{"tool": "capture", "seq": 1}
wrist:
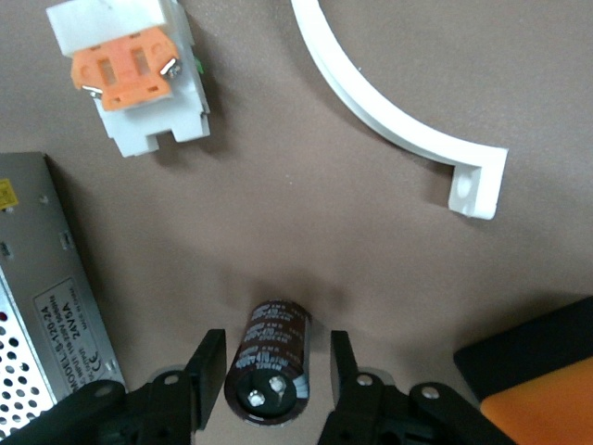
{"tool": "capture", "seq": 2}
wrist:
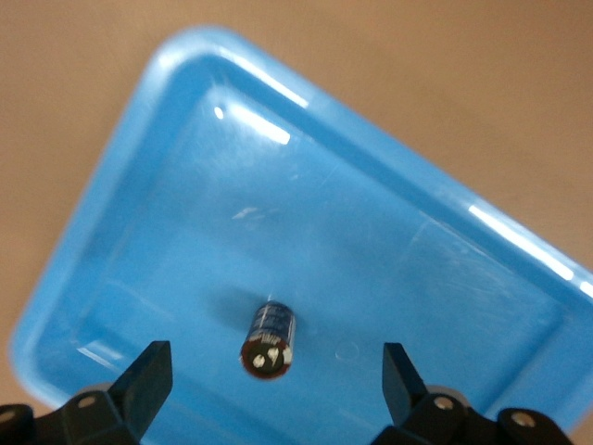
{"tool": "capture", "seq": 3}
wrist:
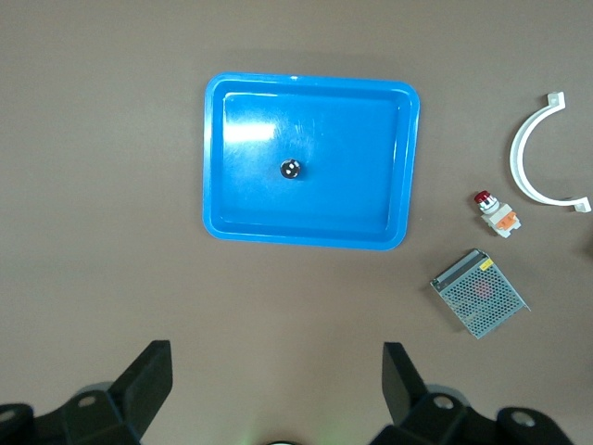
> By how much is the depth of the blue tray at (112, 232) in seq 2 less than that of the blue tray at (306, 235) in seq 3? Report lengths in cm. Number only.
37
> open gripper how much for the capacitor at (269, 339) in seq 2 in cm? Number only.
3
